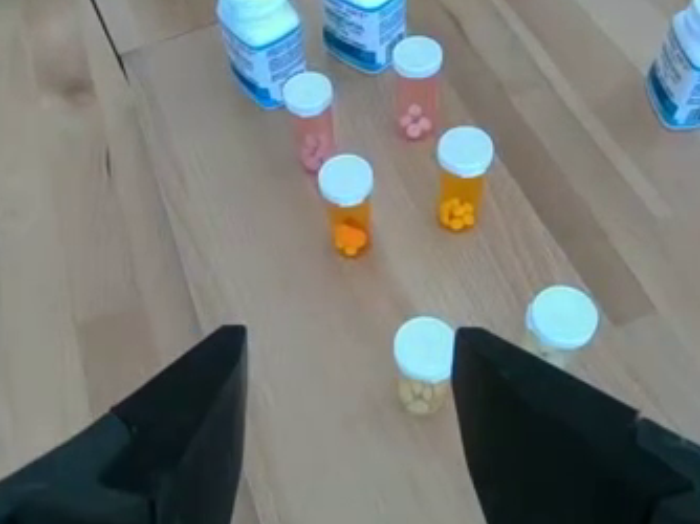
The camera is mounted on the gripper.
Hand placement for shoving the small orange bottle at 464,145 toward the gripper: right or left side of it, from the camera's view?
right
To centre the small orange bottle at 464,145 in the next shot, should the wrist yaw right or left?
right
